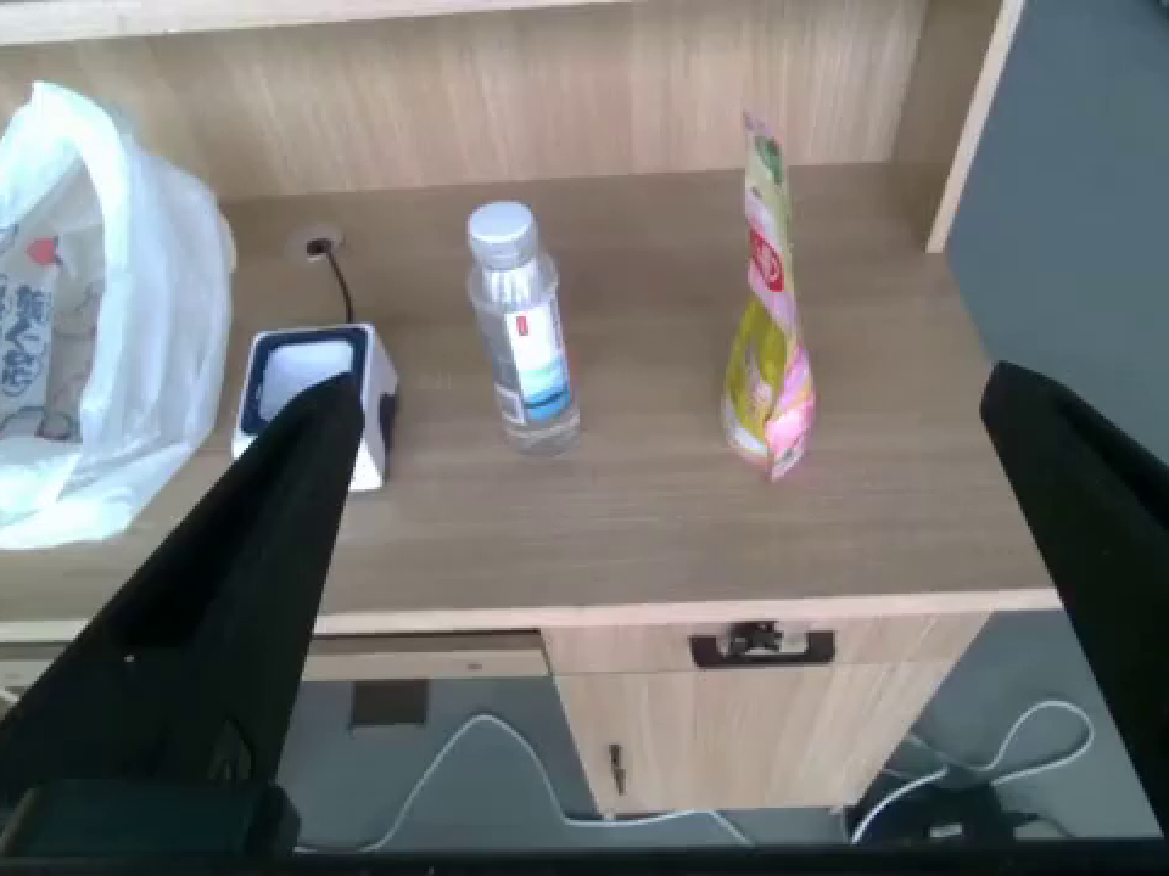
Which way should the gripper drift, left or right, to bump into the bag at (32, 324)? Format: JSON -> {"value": "left"}
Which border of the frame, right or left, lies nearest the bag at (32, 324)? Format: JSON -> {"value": "left"}
